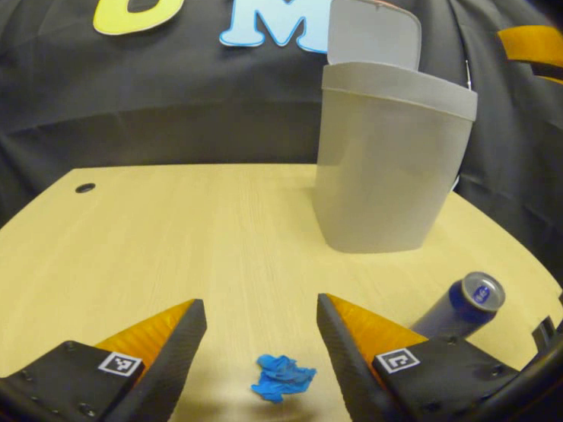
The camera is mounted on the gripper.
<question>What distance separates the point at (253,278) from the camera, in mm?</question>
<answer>321 millimeters</answer>
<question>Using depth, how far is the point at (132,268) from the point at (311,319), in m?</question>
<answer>0.261 meters</answer>
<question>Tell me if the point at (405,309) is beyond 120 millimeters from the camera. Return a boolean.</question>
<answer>true</answer>
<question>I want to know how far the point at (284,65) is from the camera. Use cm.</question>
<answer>55.7 centimeters</answer>
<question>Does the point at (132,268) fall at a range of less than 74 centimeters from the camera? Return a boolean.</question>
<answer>true</answer>
